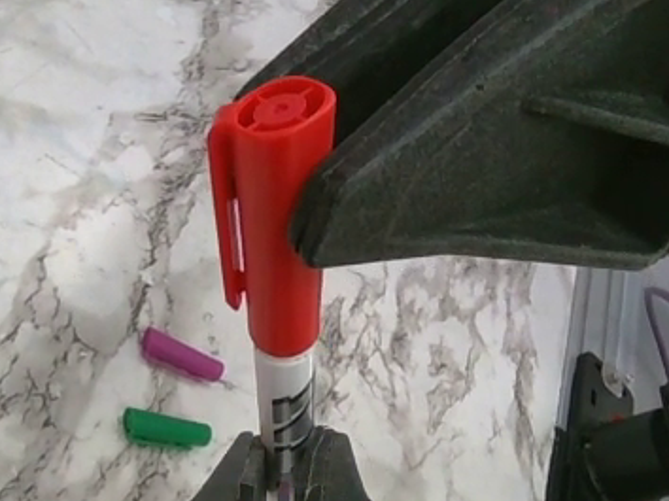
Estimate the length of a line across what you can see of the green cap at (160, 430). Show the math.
Actual size ≈ 4.2 cm
Edge pixels: (124, 423), (211, 440)
Apparent size = sqrt((211 - 124)^2 + (440 - 423)^2) = 89 px
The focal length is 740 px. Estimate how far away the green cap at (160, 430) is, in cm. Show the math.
Distance = focal length * actual size / apparent size = 740 * 4.2 / 89 = 34.9 cm
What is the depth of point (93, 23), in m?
0.397
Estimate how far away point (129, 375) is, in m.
0.339
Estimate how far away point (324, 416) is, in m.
0.408
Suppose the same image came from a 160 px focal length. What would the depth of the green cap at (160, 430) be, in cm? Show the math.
Distance = focal length * actual size / apparent size = 160 * 4.2 / 89 = 7.6 cm
